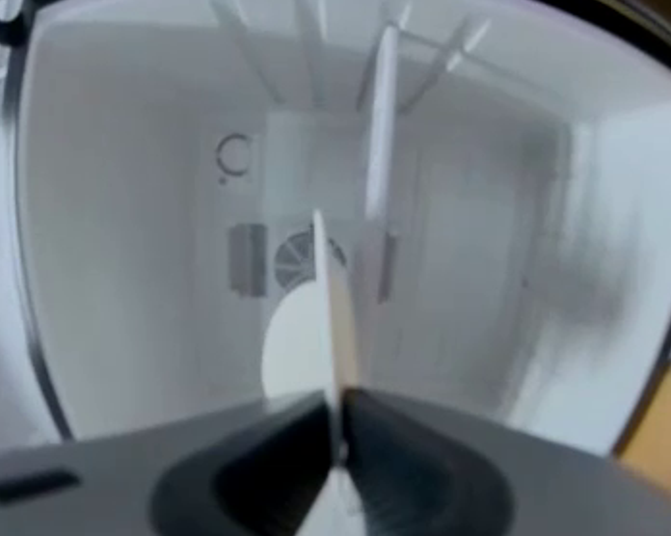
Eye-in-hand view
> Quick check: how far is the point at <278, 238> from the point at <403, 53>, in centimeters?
Approximately 22.1 centimeters.
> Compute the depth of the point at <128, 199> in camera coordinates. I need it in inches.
Roughly 7.5 inches.
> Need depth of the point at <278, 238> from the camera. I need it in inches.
Somewhere near 12.4 inches.
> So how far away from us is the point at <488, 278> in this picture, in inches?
It's 12.8 inches away.
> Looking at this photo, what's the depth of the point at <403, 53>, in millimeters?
140 millimeters.
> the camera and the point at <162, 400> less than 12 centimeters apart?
no
